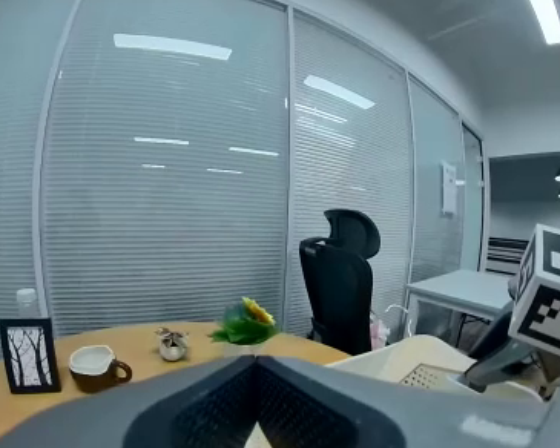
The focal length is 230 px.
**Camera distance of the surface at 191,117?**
Its depth is about 87.3 cm.

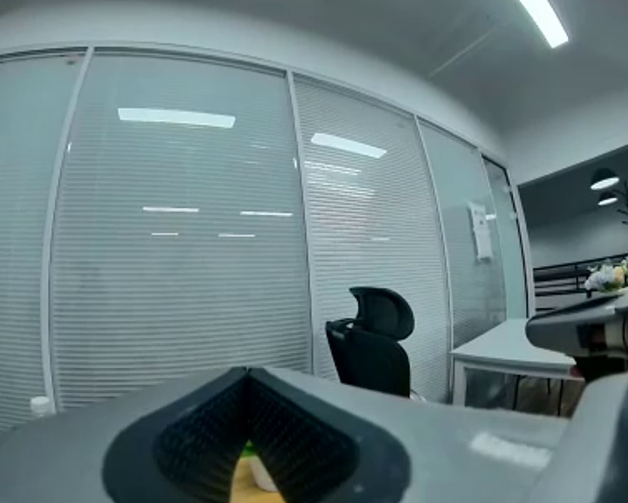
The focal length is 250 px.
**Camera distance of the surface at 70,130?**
Its depth is about 64.3 cm.

